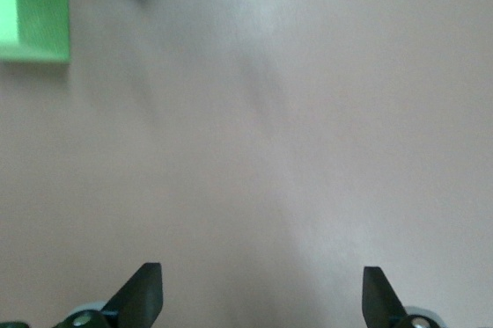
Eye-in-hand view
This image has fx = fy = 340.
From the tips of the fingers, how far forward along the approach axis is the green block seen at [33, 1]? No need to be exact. Approx. 0.10 meters.
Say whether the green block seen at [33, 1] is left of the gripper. yes
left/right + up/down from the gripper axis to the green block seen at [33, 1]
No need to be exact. 0.17 meters left / 0.17 meters up.
